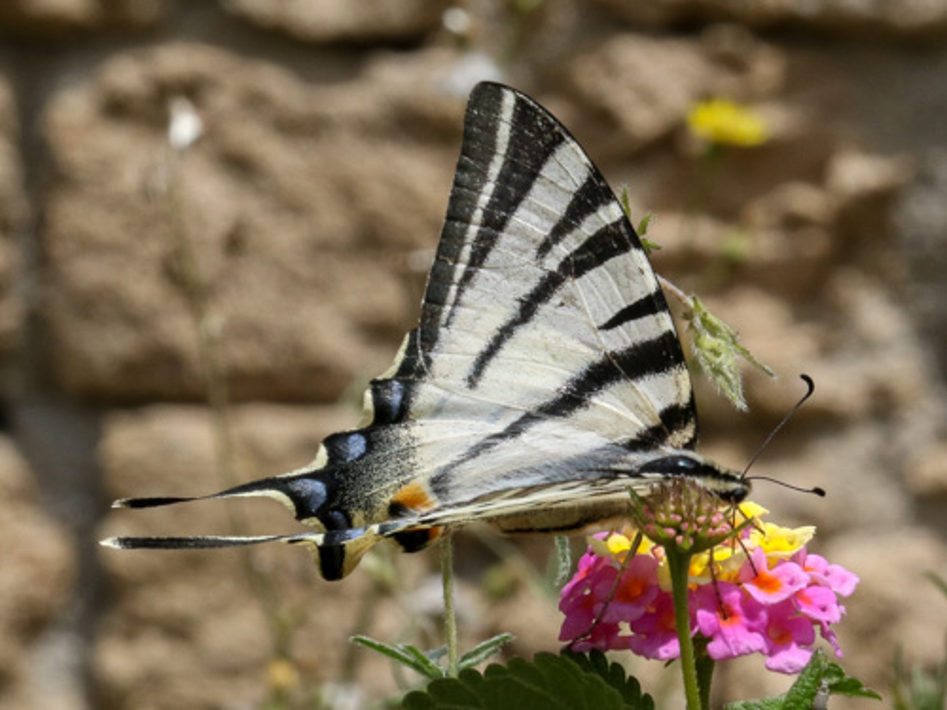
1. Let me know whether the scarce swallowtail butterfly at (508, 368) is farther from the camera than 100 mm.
Yes.
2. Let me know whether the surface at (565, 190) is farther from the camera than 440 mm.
No.
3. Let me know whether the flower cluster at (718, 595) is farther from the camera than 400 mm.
No.
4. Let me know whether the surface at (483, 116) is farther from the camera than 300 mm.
No.
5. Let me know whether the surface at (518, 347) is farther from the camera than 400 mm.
No.
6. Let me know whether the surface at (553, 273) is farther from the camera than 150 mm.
Yes.
